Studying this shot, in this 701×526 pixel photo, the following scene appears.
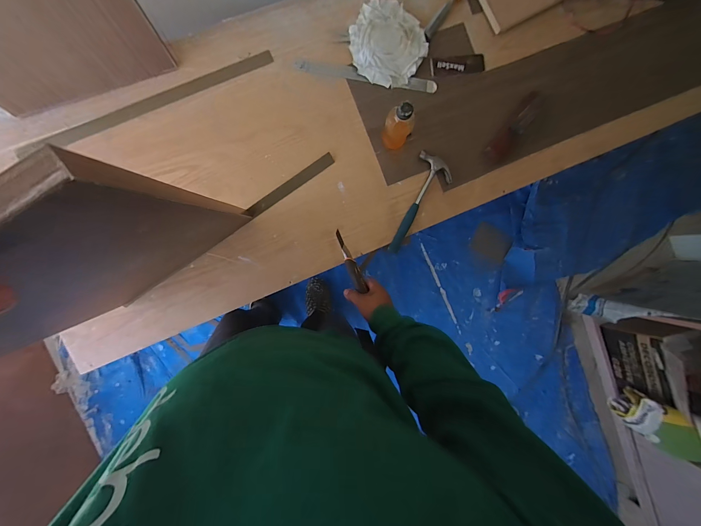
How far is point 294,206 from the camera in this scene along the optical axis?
0.697 m

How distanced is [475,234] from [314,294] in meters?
0.775

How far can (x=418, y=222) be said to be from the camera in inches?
28.91

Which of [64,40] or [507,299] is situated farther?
[507,299]

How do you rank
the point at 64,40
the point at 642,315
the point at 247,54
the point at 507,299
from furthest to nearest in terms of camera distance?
1. the point at 507,299
2. the point at 642,315
3. the point at 247,54
4. the point at 64,40

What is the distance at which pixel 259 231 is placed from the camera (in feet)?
2.267

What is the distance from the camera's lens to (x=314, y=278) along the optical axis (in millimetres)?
1282

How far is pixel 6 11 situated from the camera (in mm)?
481

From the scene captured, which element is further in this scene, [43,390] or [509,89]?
[43,390]

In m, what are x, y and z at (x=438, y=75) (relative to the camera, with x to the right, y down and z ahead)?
(0.213, -0.455, 0.727)

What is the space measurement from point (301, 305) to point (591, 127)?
3.643ft

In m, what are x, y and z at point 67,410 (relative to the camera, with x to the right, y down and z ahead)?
(-1.127, 0.589, 1.194)

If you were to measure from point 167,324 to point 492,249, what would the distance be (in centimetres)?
129.3

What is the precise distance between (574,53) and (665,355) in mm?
1051

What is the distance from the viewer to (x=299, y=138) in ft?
2.285

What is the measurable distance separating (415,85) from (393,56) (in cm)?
8.1

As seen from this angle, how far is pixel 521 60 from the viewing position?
2.393 ft

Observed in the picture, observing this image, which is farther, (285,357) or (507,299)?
(507,299)

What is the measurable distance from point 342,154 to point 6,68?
2.102ft

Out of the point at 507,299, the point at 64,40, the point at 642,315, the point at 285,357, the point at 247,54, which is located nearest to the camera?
the point at 285,357

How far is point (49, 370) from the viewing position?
3.743 feet

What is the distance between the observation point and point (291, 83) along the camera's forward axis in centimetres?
68.7

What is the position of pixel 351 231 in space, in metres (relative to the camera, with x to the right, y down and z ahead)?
(0.003, -0.075, 0.714)
